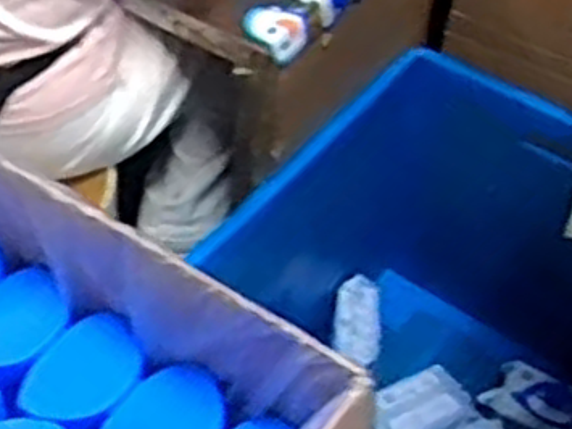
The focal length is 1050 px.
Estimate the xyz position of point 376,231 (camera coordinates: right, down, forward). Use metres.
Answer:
(0.149, 0.028, 1.752)

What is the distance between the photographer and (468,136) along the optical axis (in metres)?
1.552

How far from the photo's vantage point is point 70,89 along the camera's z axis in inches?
47.38

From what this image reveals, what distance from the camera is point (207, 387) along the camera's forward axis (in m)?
0.707

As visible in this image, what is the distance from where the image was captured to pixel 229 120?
1410 millimetres

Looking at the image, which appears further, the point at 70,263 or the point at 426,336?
the point at 426,336

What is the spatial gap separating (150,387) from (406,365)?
1145 millimetres

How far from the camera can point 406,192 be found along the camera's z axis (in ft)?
5.485

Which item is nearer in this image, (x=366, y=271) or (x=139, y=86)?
(x=139, y=86)

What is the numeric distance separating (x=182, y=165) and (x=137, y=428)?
0.795 metres

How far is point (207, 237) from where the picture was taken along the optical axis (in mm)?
1519

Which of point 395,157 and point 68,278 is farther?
point 395,157

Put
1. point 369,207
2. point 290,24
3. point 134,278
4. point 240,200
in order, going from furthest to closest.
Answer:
point 369,207
point 240,200
point 290,24
point 134,278

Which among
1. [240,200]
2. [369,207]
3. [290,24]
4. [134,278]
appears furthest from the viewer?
[369,207]

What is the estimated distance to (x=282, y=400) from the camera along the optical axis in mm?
674

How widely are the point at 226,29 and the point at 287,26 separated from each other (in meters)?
0.070

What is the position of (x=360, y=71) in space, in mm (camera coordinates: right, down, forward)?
(108, -208, 1547)

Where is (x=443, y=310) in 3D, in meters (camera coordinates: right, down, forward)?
(0.268, 0.163, 1.801)

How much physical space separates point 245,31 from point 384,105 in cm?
42.1

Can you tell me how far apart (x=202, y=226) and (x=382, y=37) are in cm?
37.0

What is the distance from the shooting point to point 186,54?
1.349m

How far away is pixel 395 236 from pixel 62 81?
0.724 meters

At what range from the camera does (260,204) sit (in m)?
1.511
